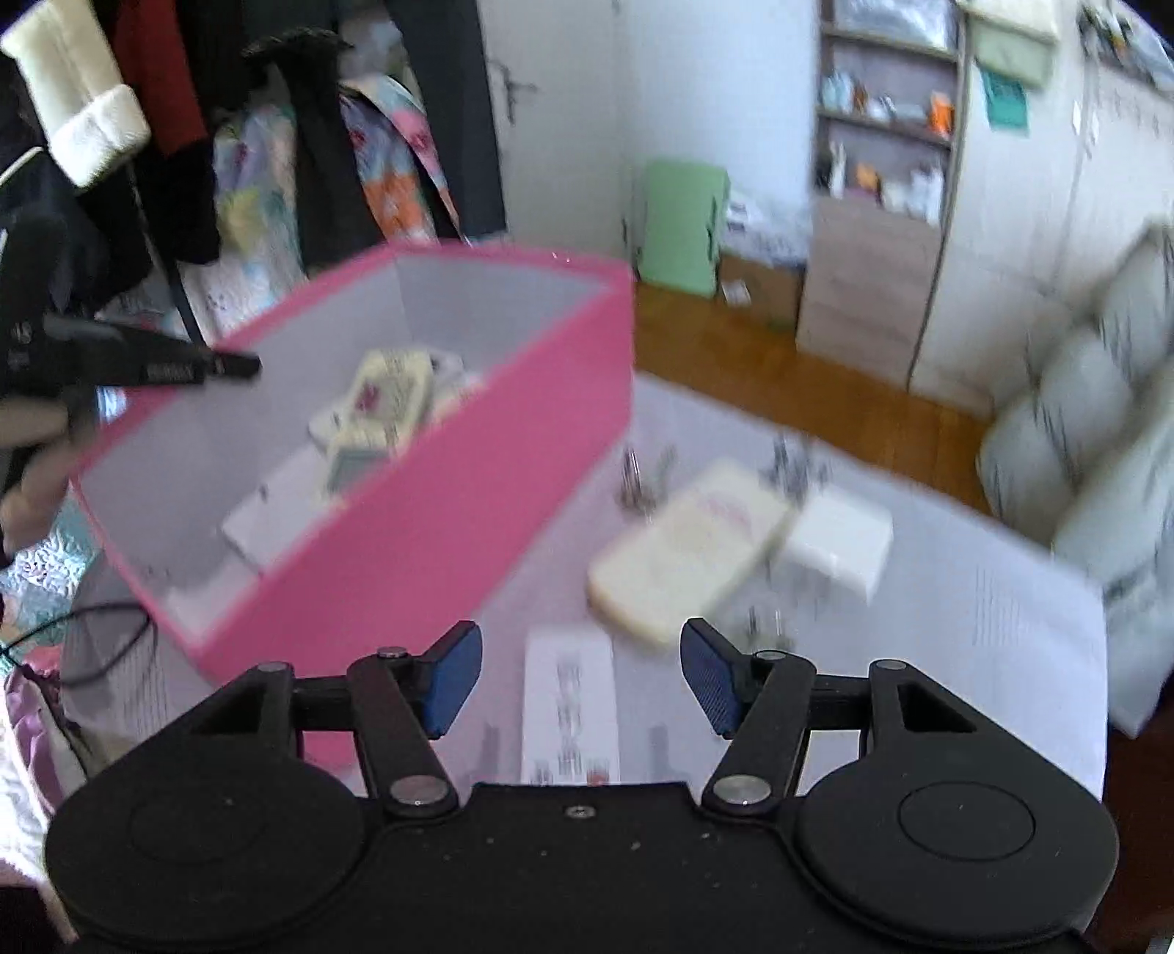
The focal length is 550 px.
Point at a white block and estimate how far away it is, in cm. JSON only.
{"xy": [844, 544], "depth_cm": 25.0}
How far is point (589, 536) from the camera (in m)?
0.296
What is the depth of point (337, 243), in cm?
83.1
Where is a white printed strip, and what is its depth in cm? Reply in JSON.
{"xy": [569, 705], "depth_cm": 22.5}
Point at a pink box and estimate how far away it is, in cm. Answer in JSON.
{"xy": [412, 514], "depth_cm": 19.5}
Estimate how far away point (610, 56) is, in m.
1.622
